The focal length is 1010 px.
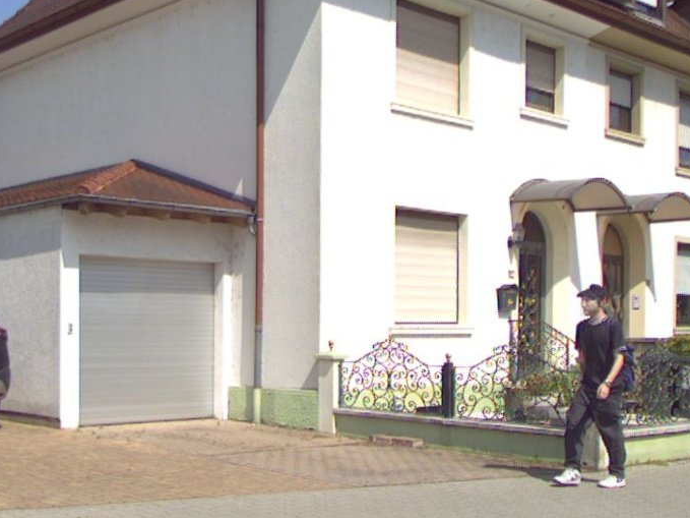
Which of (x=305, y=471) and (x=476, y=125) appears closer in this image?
(x=305, y=471)

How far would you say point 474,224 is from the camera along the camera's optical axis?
15.4 meters

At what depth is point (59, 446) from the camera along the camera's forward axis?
1037 cm

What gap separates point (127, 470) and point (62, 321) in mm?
3670

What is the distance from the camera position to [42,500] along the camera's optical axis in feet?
24.0

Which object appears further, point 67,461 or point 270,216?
point 270,216

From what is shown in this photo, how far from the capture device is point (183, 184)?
14349mm

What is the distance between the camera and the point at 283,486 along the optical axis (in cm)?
846

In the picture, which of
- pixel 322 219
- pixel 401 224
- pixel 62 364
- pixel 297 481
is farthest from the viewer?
pixel 401 224

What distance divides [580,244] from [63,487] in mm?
11601

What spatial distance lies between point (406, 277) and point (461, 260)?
121 cm

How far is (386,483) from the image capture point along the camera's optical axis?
347 inches

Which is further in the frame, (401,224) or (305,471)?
(401,224)

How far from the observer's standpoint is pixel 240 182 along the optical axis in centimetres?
1409

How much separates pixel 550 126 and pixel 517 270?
2.40 metres

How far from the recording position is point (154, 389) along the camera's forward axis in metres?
13.3

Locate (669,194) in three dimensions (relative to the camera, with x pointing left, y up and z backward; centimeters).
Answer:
(-554, 104, -1878)

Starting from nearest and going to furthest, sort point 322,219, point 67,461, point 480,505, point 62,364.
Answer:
point 480,505
point 67,461
point 62,364
point 322,219

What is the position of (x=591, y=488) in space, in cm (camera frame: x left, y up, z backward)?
(-212, -195, -914)

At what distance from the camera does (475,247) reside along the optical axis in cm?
1542

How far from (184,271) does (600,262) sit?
775cm

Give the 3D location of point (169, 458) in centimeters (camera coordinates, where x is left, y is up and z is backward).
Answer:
(175, -190, -977)

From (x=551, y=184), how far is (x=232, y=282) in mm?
5216
